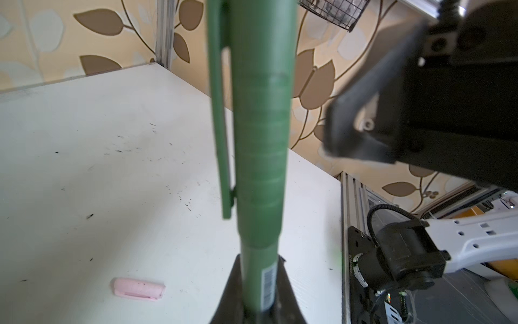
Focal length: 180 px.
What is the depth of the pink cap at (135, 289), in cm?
21.3
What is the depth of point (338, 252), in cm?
39.6
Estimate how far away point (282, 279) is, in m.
0.07
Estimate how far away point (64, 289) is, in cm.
20.5
